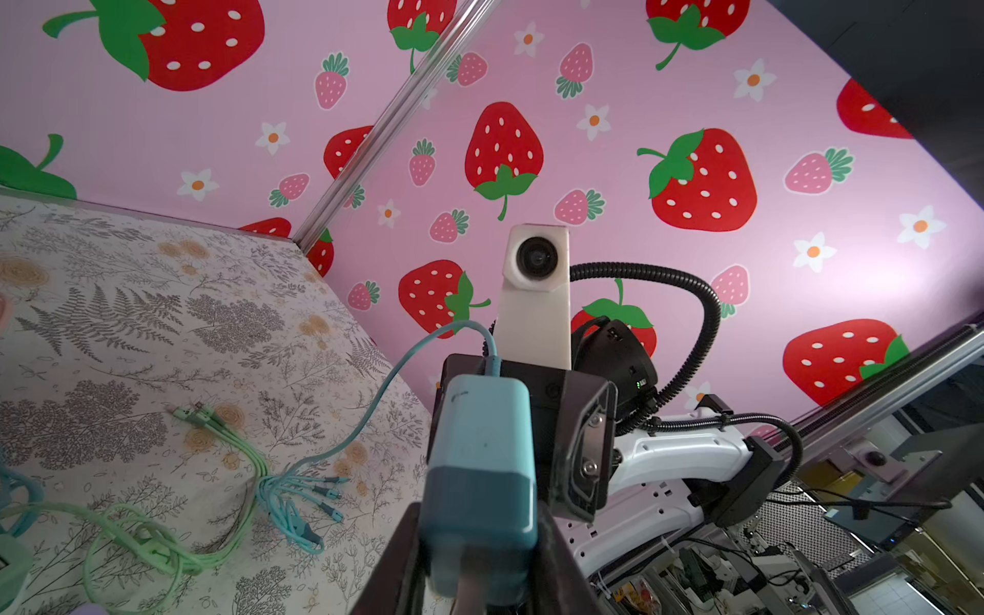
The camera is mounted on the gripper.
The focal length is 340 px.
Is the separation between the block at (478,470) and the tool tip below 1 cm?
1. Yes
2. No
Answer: 2
